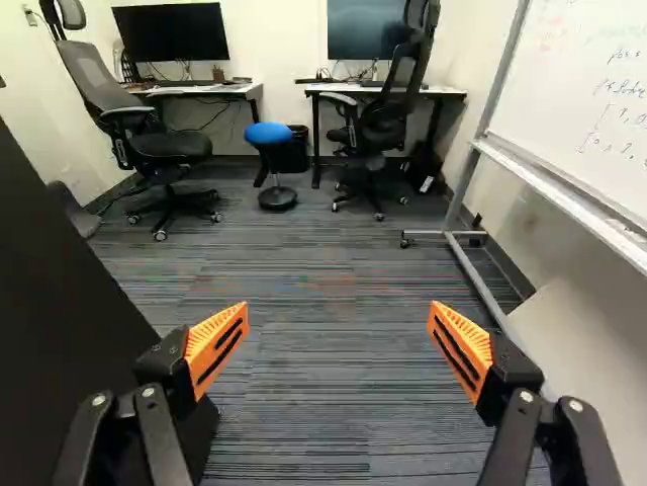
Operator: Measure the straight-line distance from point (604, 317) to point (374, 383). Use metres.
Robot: 0.813 metres
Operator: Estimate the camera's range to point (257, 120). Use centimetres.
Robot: 224.8 centimetres
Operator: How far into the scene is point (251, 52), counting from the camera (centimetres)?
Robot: 205.0 centimetres
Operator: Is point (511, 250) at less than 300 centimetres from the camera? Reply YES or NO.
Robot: YES
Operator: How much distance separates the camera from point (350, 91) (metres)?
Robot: 1.803 metres
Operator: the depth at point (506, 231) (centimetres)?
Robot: 141.9 centimetres
